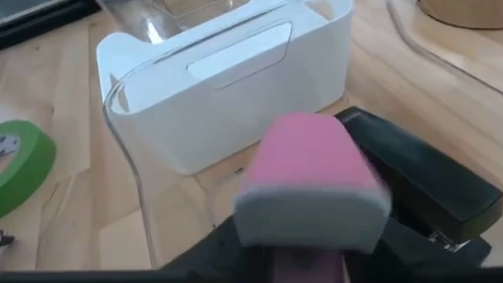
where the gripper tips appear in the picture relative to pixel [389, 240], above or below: above
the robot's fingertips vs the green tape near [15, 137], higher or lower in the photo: lower
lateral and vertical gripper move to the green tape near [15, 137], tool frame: left by 0.281 m, then down by 0.039 m
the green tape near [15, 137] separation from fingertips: 0.351 m
